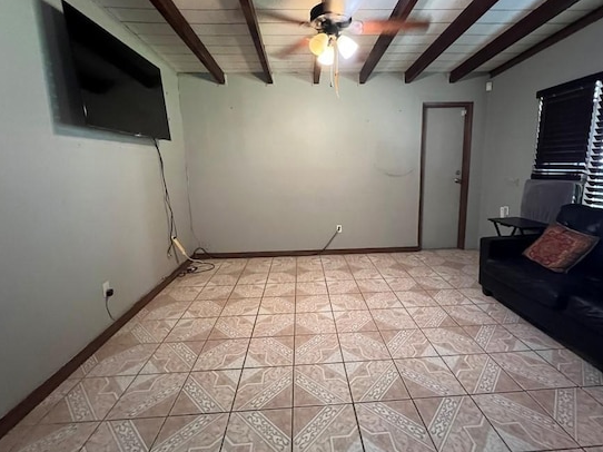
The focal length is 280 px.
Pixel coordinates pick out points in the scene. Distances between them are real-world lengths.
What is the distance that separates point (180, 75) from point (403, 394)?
156 inches

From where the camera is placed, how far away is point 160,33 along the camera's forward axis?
247cm

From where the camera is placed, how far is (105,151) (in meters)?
2.16

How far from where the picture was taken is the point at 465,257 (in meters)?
3.57

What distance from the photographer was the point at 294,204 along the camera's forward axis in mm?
3790

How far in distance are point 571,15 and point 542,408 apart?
2922 mm

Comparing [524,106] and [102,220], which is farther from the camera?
[524,106]

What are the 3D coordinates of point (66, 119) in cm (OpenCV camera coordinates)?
(-147, -68, 180)

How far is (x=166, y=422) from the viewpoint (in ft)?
4.76

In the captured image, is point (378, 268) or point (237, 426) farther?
point (378, 268)

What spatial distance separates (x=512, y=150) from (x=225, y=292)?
3.65 m

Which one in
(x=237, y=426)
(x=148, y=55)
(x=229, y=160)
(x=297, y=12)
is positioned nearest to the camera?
(x=237, y=426)

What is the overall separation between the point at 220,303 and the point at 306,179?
6.21ft

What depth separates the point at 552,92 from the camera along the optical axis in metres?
2.50

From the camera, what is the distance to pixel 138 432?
1.41m

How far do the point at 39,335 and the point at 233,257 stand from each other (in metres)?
2.35

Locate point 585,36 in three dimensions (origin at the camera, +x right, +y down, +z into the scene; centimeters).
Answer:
(242, -161, 212)

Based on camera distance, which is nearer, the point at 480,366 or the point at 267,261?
the point at 480,366

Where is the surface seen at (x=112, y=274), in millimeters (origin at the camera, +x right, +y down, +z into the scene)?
(-1454, 366, 2265)

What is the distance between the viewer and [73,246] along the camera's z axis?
187 centimetres

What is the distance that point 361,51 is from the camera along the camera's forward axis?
2.77 m

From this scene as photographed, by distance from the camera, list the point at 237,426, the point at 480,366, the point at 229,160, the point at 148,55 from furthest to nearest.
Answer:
1. the point at 229,160
2. the point at 148,55
3. the point at 480,366
4. the point at 237,426

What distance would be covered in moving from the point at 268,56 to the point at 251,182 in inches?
59.4
